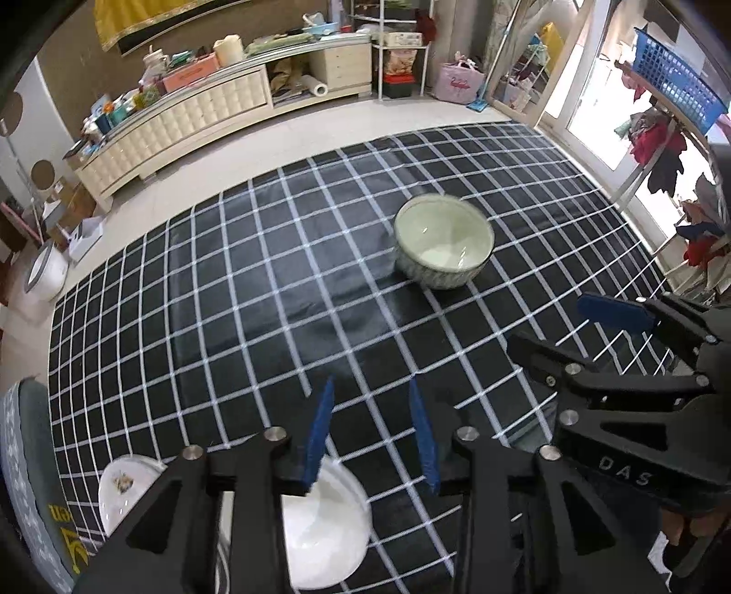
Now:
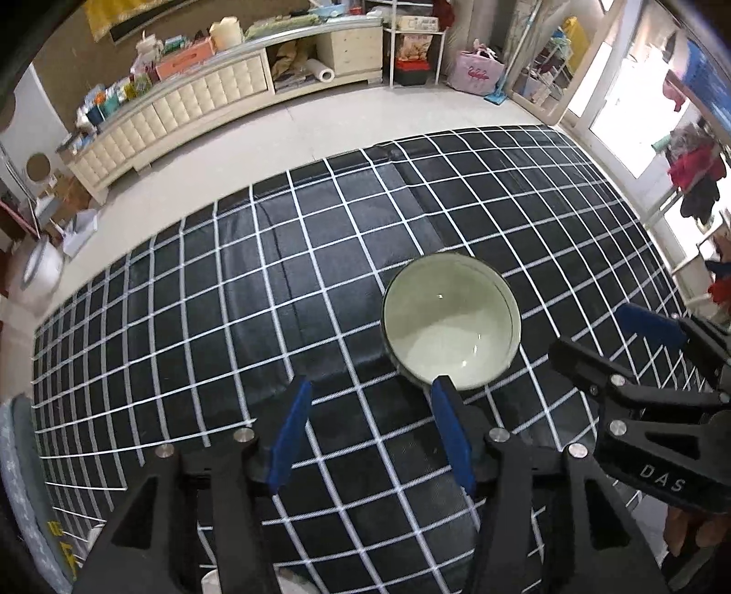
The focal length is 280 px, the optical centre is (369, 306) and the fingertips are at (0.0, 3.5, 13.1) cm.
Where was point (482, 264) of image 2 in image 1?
[465, 204]
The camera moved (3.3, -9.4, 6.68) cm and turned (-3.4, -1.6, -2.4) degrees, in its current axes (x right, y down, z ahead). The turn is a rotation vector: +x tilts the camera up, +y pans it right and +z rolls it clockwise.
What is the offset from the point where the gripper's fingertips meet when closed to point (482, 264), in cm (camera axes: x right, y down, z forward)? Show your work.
Match in image 1: (465, 204)
Lens distortion: too large to triangulate
Estimated depth: about 20.5 cm
Right of the camera: about 8.8 cm
Down from the camera: about -3.3 cm
From the fingertips = (right, down, depth) - fingertips = (8.8, -3.3, 20.5) - (0.0, 3.5, 13.1) = (8.8, -6.8, 7.4) cm
Between the fingers? no
